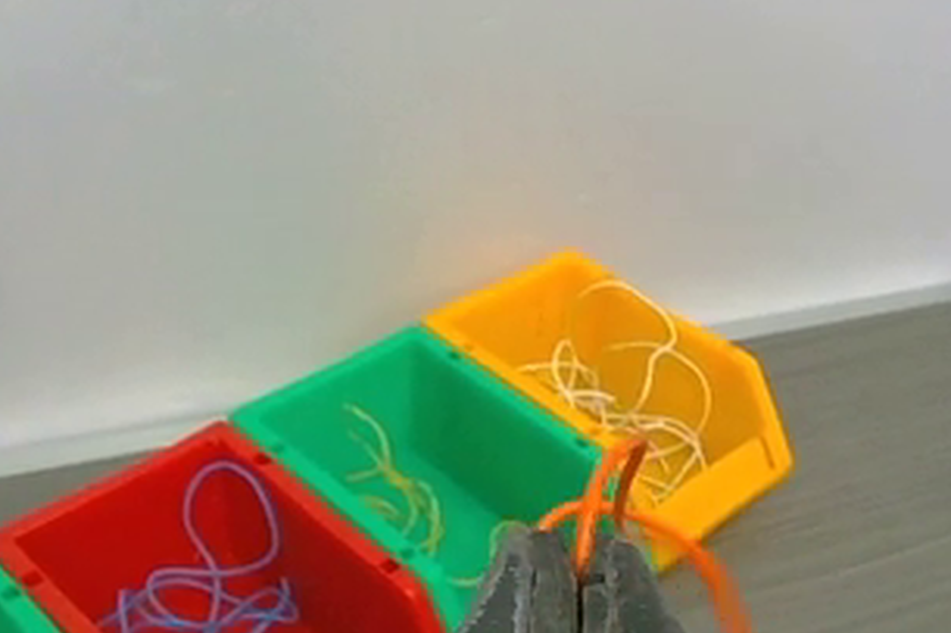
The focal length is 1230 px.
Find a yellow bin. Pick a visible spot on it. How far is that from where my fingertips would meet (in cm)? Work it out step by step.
Where the fingertips would meet: pixel (577, 571), depth ≈ 14.9 cm
Yellow bin: pixel (578, 338), depth ≈ 71.0 cm
Ahead = object depth - fingertip depth = 71.0 - 14.9 = 56.1 cm
Right of the fingertips ≈ -1.2 cm
Down from the fingertips ≈ -6.6 cm
Straight-line distance = sqrt(ahead^2 + right^2 + down^2) = sqrt(56.1^2 + (-1.2)^2 + (-6.6)^2) = 56.5 cm
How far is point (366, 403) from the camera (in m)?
0.629
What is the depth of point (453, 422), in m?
0.643
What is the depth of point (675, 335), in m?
0.677
